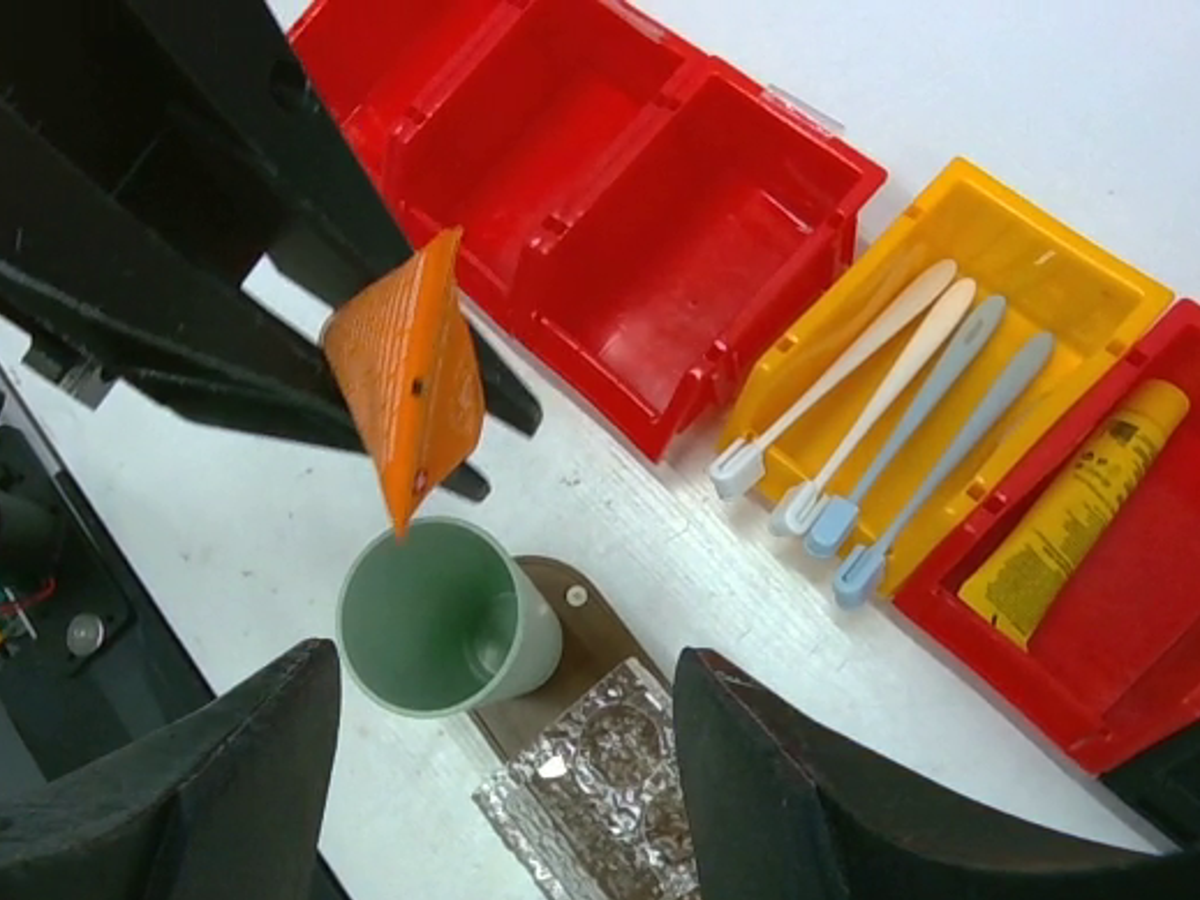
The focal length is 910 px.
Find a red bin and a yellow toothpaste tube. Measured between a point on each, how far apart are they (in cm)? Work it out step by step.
Red bin: pixel (1196, 581), depth ~ 44.3 cm
Yellow toothpaste tube: pixel (1080, 512), depth ~ 43.1 cm
Gap across the image ~ 7.3 cm
Depth gap = 44.3 - 43.1 = 1.2 cm
Distance = sqrt(gap across the image**2 + depth gap**2) = sqrt(7.3**2 + 1.2**2) = 7.4 cm
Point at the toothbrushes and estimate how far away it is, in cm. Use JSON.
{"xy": [872, 406], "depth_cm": 47.0}
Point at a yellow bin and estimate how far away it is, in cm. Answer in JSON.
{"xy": [1080, 257], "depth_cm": 41.4}
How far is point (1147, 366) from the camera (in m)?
0.40
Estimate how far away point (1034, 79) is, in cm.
50.9
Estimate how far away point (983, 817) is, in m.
0.08
